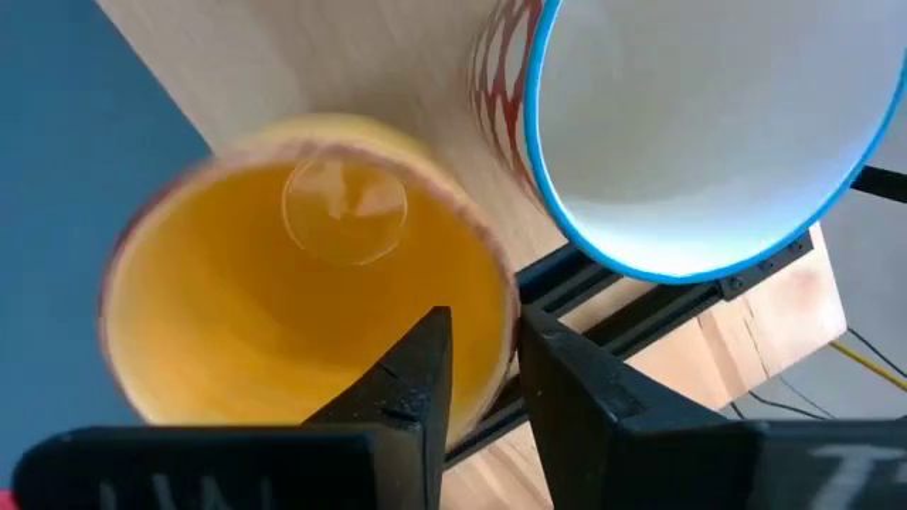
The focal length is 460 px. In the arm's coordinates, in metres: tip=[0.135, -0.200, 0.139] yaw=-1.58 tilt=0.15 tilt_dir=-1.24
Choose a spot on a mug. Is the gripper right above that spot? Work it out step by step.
Mug: at (252, 319)
Spot straight below the gripper: (493, 331)
Error right in the image ≈ -0.068 m
Error up in the image ≈ -0.014 m (measured in the arm's xy plane; from this camera angle, the point appears above the landing spot)
Image right, in the arm's axes = (cos(yaw), sin(yaw)) = (cos(-1.58), sin(-1.58)) = (-0.009, -1.000)
Image up, in the arm's axes = (-sin(yaw), cos(yaw)) = (1.000, -0.009)
Move = error right × image right + error up × image up = -0.068 × (-0.009, -1.000) + (-0.014) × (1.000, -0.009) = (-0.013, 0.068) m
Goal = tip + move = (0.135, -0.200) + (-0.013, 0.068) = (0.122, -0.132) m
Length of the move = √((-0.013)² + 0.068²) = 0.069 m
Lined up (within 0.02 m)? 0.069 ≥ 0.02, so no
